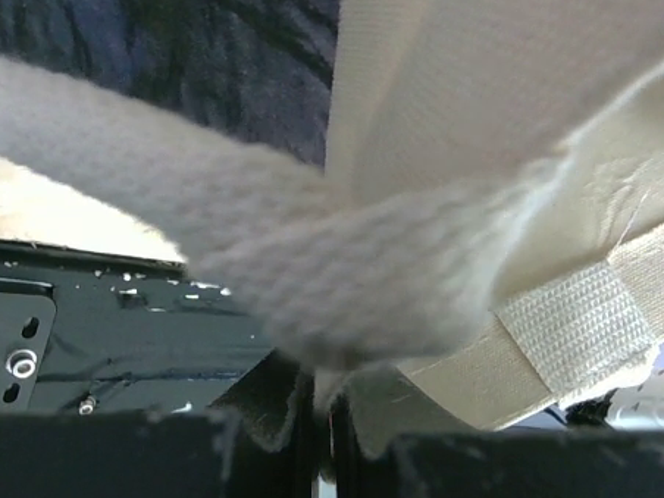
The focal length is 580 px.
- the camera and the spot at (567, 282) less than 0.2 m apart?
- yes
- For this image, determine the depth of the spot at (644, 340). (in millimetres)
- Along the camera's viewing axis, the spot at (644, 340) is 158 mm out.
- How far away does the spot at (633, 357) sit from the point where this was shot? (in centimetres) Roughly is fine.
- Measured from the camera, the spot at (633, 357) is 16 cm away.
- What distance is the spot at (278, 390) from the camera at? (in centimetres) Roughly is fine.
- In this image, the depth of the spot at (278, 390) is roughly 9 cm.
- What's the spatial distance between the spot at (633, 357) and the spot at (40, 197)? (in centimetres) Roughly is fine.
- The distance separating the spot at (633, 357) and the spot at (40, 197) is roughly 24 cm.
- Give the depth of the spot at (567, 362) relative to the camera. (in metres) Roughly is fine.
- In this image, the depth of the spot at (567, 362) is roughly 0.16 m.
